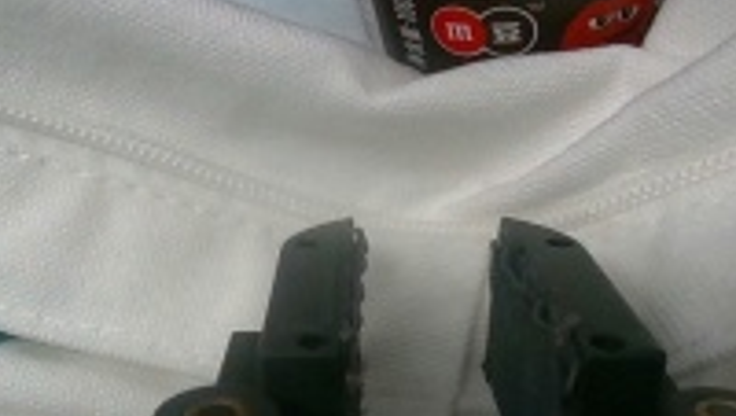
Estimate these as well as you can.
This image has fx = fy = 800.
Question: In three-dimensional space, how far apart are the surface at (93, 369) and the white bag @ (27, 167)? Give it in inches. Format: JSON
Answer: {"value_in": 1.2}

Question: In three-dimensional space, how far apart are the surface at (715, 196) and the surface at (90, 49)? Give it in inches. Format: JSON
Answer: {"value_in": 2.9}

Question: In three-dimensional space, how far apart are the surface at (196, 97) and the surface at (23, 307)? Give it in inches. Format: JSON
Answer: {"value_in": 1.6}

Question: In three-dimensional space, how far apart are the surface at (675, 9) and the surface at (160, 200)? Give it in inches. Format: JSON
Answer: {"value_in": 3.1}

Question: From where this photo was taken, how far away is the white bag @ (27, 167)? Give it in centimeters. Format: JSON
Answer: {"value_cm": 11.1}

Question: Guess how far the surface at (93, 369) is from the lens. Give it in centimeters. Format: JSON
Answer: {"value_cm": 10.8}

